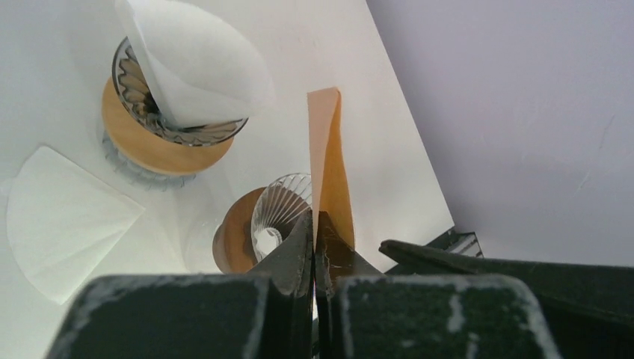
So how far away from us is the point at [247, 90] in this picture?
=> 28 cm
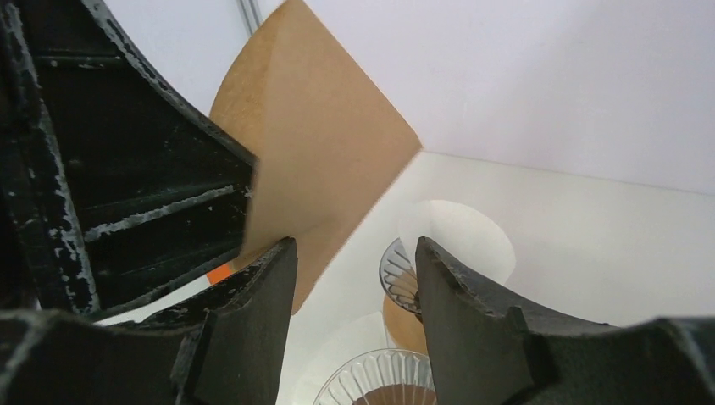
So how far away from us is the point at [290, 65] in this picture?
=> 12 cm
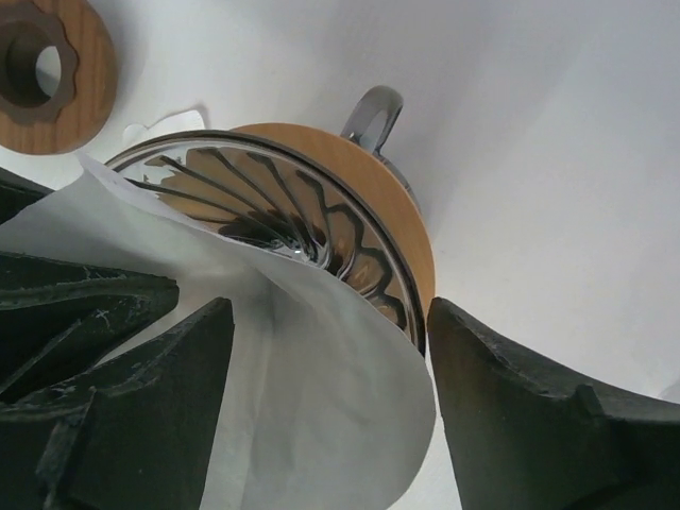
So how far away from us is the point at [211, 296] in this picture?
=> 15 cm
